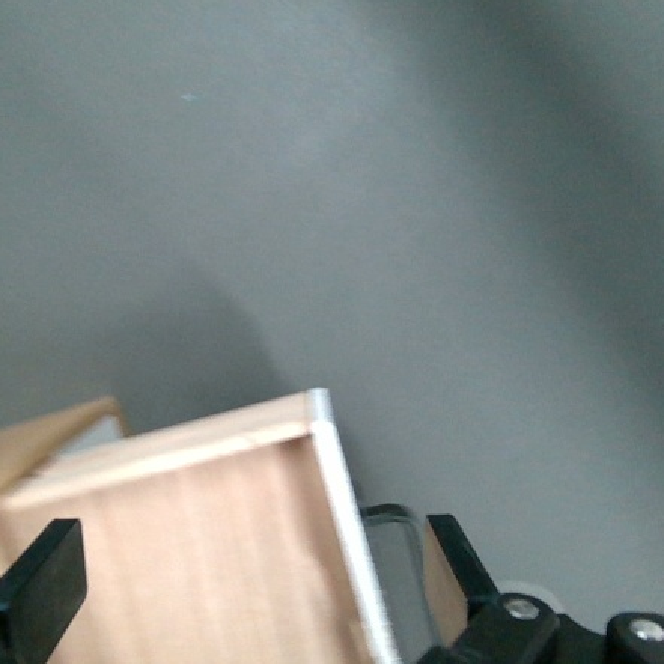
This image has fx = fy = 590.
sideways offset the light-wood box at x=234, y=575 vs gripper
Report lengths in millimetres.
Left 31 millimetres
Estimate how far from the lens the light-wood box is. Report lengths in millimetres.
Approx. 396 millimetres
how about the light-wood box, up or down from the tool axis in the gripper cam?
Down
